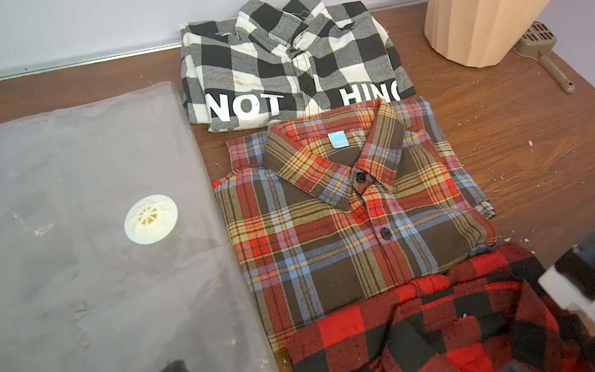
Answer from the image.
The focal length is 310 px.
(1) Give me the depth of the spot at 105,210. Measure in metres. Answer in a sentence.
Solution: The distance from the camera to the spot at 105,210 is 0.369 m.
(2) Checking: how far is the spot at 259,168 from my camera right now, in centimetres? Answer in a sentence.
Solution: The spot at 259,168 has a depth from the camera of 36.7 cm.
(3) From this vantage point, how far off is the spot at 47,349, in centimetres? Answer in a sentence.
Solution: The estimated depth of the spot at 47,349 from the camera is 30.2 cm.
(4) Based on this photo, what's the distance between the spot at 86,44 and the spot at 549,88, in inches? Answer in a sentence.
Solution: A straight line from the spot at 86,44 to the spot at 549,88 would be 29.1 in long.
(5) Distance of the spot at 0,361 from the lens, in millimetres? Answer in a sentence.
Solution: The spot at 0,361 has a depth from the camera of 298 mm.
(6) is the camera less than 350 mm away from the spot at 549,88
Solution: Nope.
